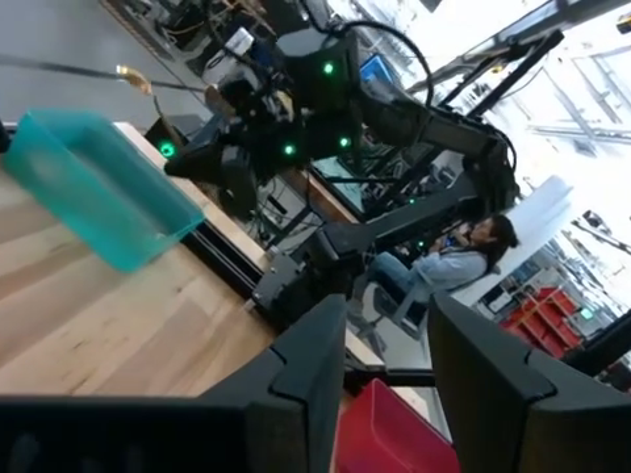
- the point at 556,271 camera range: 4349 millimetres.
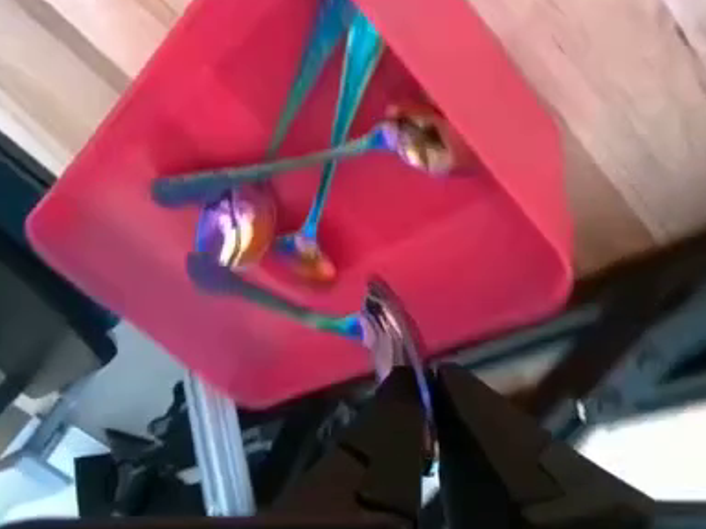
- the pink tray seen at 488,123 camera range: 163 millimetres.
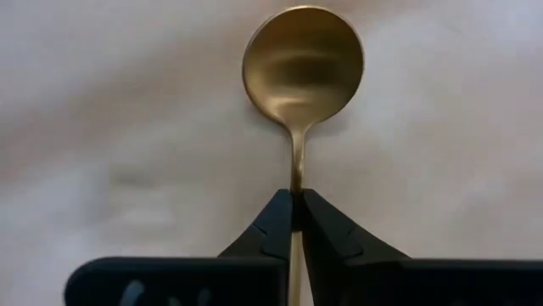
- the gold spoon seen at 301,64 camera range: 91 millimetres.
